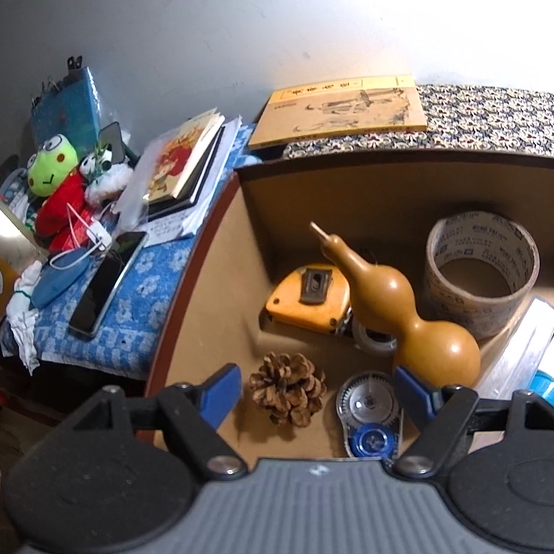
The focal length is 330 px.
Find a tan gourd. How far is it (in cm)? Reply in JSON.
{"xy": [438, 352], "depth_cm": 17.7}
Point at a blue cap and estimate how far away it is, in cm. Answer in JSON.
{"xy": [373, 440], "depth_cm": 19.5}
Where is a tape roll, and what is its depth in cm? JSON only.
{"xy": [480, 235], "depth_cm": 23.3}
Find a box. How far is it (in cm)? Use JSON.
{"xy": [382, 202], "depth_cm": 22.6}
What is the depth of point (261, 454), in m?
0.216
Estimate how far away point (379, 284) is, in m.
0.189
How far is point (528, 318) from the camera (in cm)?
17.5
